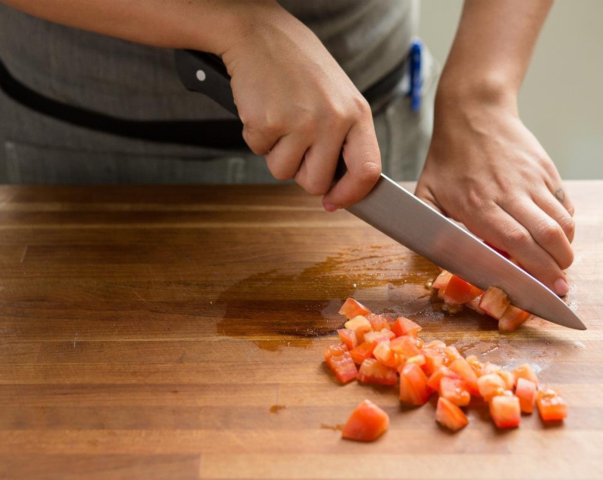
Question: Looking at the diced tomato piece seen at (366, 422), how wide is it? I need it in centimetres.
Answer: 2.8 centimetres or so.

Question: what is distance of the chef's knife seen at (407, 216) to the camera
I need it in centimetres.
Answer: The chef's knife seen at (407, 216) sits about 71.7 centimetres away.

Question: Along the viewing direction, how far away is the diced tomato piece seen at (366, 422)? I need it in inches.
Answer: Maybe 24.5 inches.

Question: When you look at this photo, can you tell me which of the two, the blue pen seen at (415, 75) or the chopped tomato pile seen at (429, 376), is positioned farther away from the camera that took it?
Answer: I think the blue pen.

